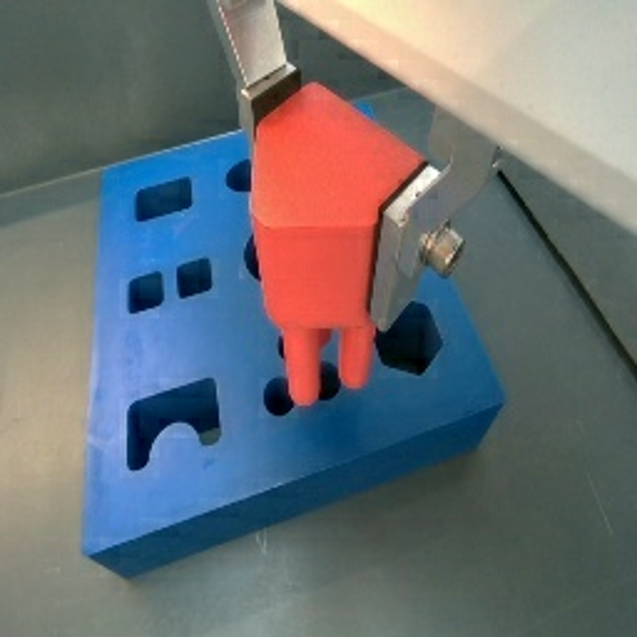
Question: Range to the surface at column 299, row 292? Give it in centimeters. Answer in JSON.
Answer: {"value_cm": 12.9}

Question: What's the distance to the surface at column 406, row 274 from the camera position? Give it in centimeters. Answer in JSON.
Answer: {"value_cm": 11.7}

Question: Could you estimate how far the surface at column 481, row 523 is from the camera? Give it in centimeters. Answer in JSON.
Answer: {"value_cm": 23.4}

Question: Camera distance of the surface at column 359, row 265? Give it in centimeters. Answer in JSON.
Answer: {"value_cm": 12.0}

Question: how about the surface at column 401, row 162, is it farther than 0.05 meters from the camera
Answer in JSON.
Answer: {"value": true}

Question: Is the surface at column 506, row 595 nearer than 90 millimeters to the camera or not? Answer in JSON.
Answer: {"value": false}

